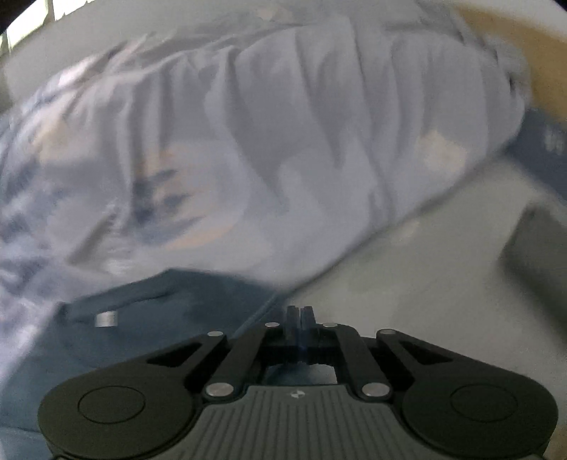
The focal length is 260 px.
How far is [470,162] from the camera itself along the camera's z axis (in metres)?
0.379

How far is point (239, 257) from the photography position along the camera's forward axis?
261 mm

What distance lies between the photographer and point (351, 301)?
230mm

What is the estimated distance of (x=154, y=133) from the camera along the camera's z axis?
1.043 feet

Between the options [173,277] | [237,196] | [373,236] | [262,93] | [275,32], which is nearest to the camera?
[173,277]

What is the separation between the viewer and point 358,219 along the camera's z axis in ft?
0.944

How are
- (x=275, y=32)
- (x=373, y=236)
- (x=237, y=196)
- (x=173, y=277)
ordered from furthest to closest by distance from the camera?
(x=275, y=32), (x=237, y=196), (x=373, y=236), (x=173, y=277)

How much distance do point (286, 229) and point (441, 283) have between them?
6.82 inches

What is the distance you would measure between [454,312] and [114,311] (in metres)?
0.315

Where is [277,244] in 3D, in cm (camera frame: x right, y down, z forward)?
(-1.9, -0.3, 27.1)

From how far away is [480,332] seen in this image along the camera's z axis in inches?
7.69

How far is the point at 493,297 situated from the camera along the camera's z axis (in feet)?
0.716

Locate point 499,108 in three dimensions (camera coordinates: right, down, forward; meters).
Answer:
(0.458, -0.316, 0.399)

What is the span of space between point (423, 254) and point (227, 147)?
0.922ft

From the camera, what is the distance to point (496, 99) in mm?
395

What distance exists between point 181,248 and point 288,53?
1.253 ft

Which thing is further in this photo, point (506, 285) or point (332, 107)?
point (332, 107)

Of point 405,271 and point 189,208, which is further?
point 189,208

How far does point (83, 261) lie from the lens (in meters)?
0.231

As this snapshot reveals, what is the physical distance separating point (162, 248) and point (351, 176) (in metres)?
0.247

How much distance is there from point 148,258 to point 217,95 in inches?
10.33

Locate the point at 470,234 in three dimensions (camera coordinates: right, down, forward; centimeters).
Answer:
(21.7, -1.7, 28.0)

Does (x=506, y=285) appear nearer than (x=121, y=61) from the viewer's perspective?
Yes
